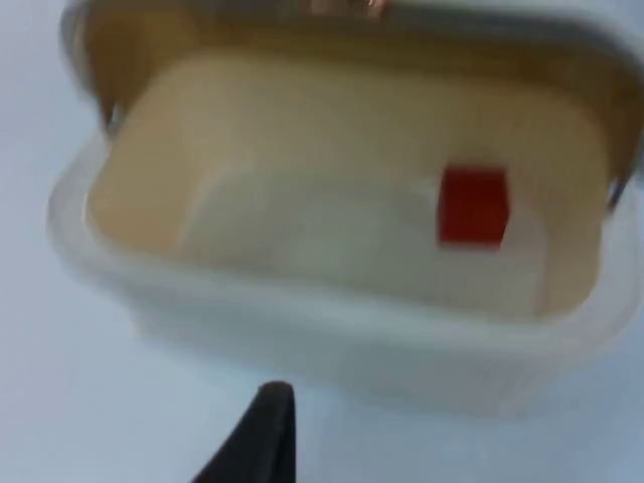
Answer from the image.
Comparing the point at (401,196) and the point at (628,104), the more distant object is the point at (401,196).
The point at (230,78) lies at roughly 49.3 centimetres from the camera.
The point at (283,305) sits 32.7 centimetres from the camera.
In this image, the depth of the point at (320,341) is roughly 36.5 centimetres.
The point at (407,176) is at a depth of 53.6 centimetres.
